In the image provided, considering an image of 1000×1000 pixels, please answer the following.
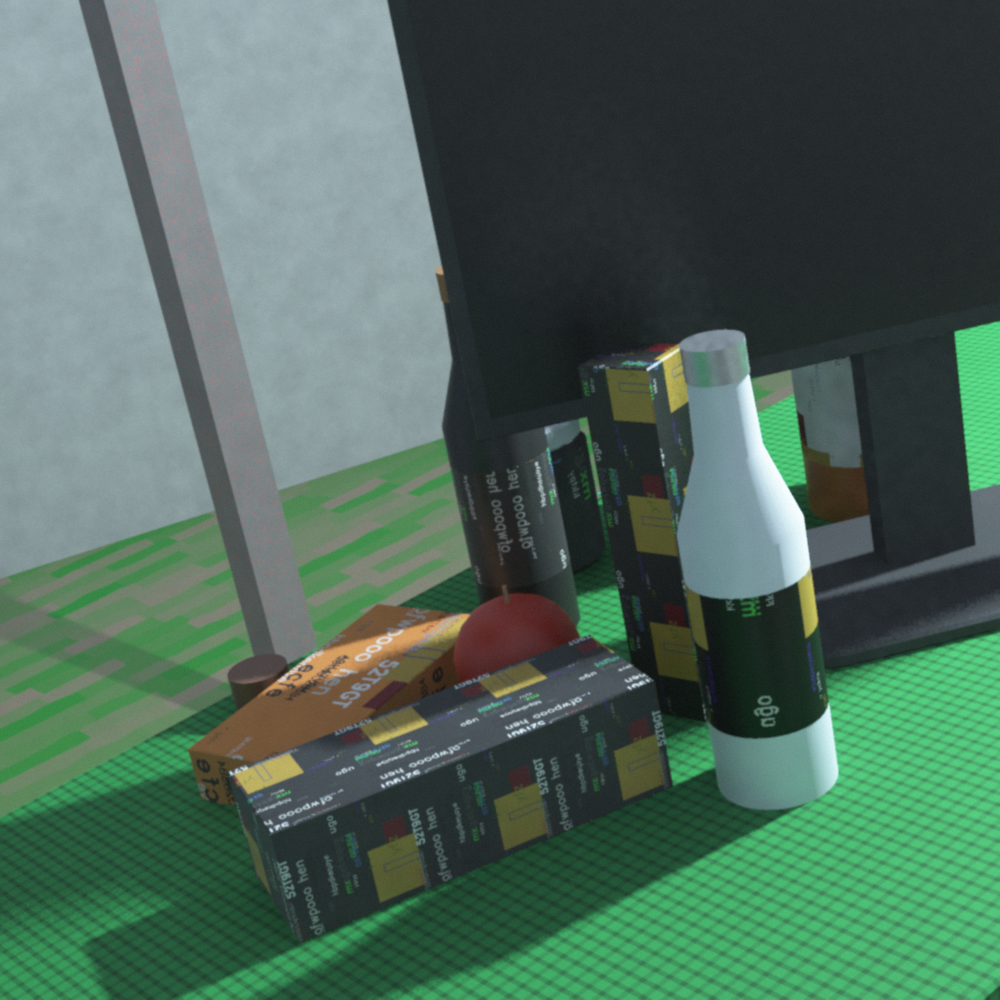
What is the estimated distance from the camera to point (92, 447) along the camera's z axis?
3715mm

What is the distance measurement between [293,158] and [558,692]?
2957 millimetres

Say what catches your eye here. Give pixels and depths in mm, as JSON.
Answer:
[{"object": "bottle", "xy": [750, 594], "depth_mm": 831}]

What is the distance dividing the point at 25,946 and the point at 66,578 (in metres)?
2.837

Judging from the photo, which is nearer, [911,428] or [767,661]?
[767,661]

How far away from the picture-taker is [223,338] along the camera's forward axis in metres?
2.574

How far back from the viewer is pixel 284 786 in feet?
2.821

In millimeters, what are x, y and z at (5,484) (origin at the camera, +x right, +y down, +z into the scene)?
(-1008, -32, 3668)

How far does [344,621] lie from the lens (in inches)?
125.97

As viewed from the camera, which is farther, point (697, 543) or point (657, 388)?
point (657, 388)

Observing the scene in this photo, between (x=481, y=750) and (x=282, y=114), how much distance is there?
298.9 centimetres

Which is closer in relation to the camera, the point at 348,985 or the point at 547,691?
the point at 348,985

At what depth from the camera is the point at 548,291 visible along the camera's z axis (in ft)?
3.196

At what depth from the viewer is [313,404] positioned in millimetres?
3872

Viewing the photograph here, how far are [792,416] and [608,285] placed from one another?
42.3 centimetres

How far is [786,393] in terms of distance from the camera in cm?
385.8

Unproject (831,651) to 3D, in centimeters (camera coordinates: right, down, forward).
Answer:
(18.2, 8.3, 99.0)

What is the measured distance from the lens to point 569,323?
982 millimetres
